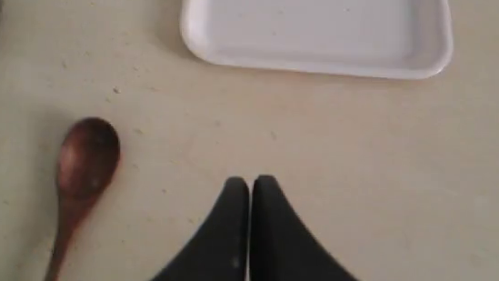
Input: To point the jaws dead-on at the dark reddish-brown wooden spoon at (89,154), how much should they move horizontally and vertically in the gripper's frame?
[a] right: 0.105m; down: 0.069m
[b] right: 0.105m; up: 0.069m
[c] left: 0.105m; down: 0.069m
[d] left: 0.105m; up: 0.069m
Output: c
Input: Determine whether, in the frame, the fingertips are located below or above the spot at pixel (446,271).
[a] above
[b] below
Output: a
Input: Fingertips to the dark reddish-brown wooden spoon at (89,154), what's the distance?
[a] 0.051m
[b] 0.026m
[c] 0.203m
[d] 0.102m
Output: c
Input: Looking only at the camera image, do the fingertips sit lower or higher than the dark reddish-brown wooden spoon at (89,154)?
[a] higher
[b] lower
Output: b
